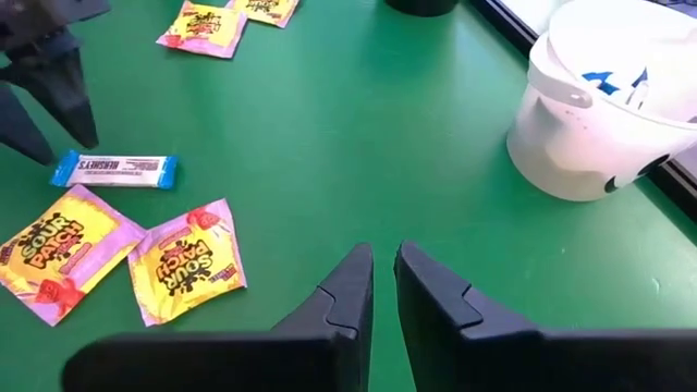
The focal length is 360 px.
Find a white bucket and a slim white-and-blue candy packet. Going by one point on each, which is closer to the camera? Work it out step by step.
White bucket: pixel (586, 143), depth ≈ 25.8 cm
Slim white-and-blue candy packet: pixel (98, 170), depth ≈ 29.4 cm
Compare the depths: 25.8 < 29.4
Closer to the camera: white bucket
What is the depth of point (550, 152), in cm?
29.0
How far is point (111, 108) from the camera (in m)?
0.339
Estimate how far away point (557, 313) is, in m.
0.264
